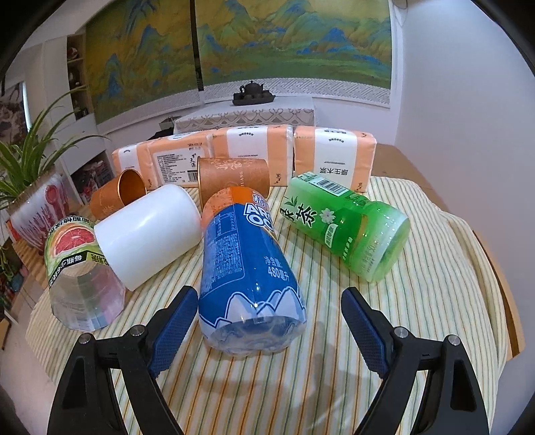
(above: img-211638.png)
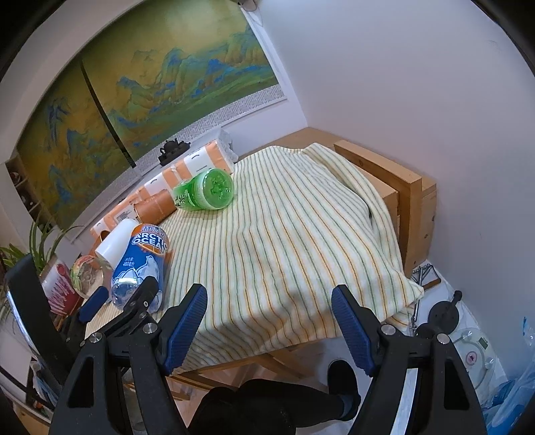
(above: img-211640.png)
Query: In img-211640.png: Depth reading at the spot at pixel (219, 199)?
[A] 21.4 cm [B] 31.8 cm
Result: B
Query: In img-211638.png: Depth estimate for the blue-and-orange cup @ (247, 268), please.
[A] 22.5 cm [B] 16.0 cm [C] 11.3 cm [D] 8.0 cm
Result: C
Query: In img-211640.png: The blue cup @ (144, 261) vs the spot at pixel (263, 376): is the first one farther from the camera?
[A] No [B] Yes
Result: A
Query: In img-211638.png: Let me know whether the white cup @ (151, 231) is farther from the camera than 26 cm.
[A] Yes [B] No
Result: B
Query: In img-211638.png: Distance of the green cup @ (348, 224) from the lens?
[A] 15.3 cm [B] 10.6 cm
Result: A
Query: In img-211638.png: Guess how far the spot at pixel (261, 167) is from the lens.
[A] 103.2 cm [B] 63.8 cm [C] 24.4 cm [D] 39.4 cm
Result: C
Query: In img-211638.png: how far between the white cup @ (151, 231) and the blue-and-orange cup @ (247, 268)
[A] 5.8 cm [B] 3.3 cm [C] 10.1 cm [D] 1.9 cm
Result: C
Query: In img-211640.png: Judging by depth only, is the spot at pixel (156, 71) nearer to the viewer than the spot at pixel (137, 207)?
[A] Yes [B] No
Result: B
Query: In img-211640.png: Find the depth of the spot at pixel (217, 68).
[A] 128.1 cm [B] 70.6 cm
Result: A
